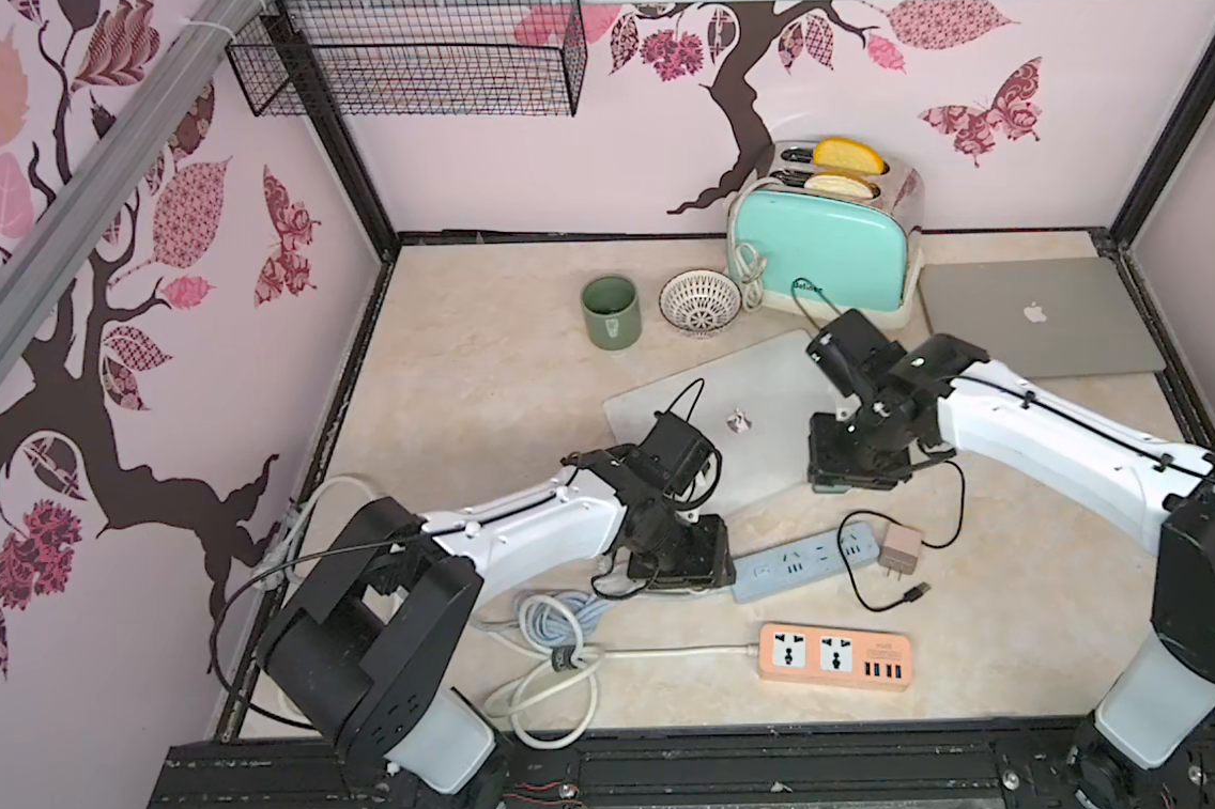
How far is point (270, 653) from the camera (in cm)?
46.1
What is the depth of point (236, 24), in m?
0.848
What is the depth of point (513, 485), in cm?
96.7
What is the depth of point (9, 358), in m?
0.575
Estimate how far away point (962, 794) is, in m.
0.755
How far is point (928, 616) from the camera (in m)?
0.861
